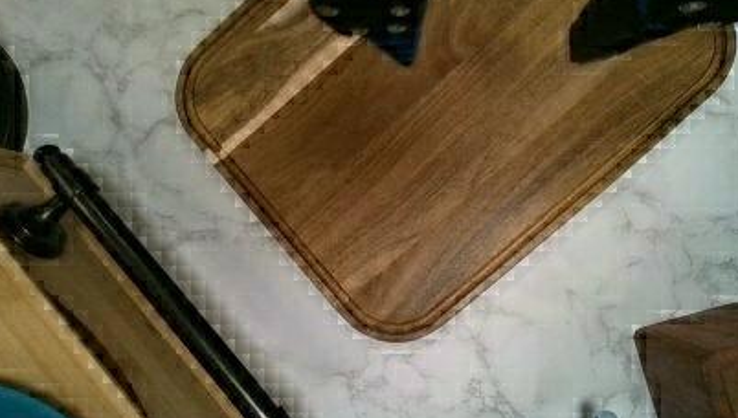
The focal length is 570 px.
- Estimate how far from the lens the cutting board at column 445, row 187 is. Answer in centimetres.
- 45.4 cm.
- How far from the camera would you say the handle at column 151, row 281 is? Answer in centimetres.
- 39.7 cm.
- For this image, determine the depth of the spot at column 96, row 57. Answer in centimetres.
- 51.7 cm.
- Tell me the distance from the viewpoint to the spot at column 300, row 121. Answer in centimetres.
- 47.3 cm.
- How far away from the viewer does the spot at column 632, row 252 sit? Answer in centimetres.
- 45.0 cm.
